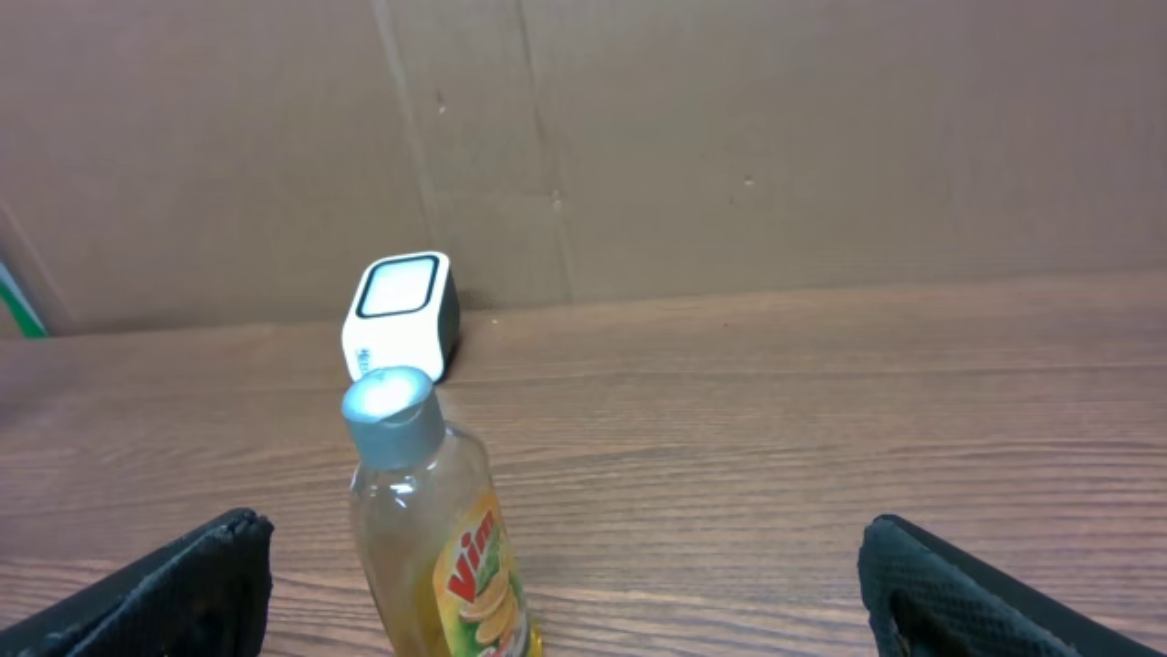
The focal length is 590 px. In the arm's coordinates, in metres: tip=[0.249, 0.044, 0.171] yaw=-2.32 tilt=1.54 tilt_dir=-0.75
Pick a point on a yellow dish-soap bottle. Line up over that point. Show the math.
Yellow dish-soap bottle: at (440, 564)
Going straight down, the gripper lands: below the image
Gap right in the image ≈ -0.066 m
Gap up in the image ≈ 0.085 m
Image right, in the arm's axes = (cos(yaw), sin(yaw)) = (cos(-2.32), sin(-2.32)) = (-0.681, -0.732)
Image up, in the arm's axes = (-sin(yaw), cos(yaw)) = (0.732, -0.681)
Move = gap right × image right + gap up × image up = -0.066 × (-0.681, -0.732) + 0.085 × (0.732, -0.681) = (0.107, -0.010) m
Goal = tip + move = (0.249, 0.044) + (0.107, -0.010) = (0.356, 0.034) m
Length of the move = √(0.107² + (-0.010)²) = 0.107 m
Lined up to begin with (within 0.02 m)? 0.107 ≥ 0.02, so no
